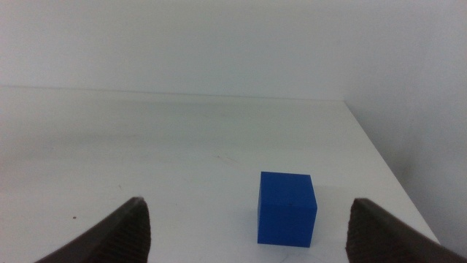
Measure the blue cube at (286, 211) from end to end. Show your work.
Physical span ~ 6.7 cm
Edges: (284, 245), (290, 174)
Span in pixels = sqrt((290 - 284)**2 + (245 - 174)**2) = 71 px
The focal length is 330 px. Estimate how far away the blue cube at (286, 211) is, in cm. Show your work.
Distance from the camera = focal length * physical span / span in pixels = 330 * 6.7 / 71 = 31.1 cm
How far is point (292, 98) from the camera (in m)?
0.65
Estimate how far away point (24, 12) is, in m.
0.59
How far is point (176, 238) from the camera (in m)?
0.32
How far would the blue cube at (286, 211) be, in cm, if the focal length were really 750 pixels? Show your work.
Distance from the camera = focal length * physical span / span in pixels = 750 * 6.7 / 71 = 70.8 cm
